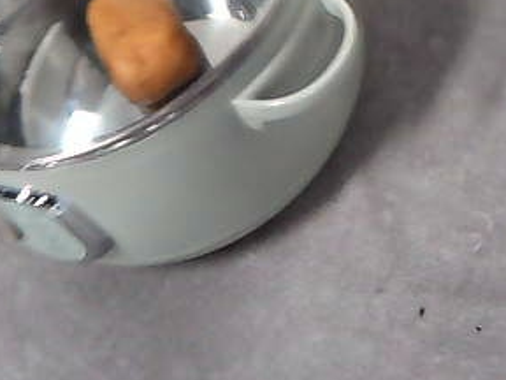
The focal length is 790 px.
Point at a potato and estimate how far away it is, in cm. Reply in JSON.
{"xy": [150, 55], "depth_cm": 43.1}
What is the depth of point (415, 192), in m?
0.44
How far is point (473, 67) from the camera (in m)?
0.47
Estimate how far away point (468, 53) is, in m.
0.47
